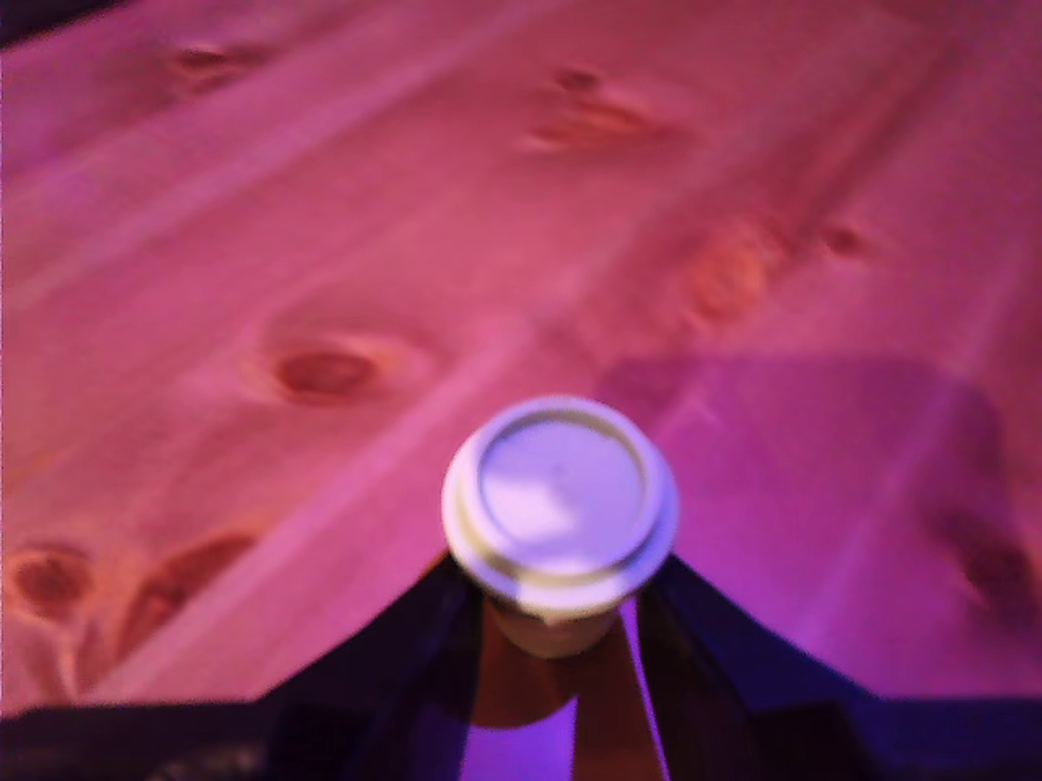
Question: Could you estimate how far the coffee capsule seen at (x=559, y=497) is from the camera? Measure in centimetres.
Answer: About 11.0 cm

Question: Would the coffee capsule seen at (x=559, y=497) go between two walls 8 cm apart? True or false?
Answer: True

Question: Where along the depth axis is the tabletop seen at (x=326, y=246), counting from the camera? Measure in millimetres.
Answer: About 199 mm

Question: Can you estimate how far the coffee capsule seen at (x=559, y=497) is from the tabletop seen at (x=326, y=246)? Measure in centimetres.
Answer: About 11.9 cm

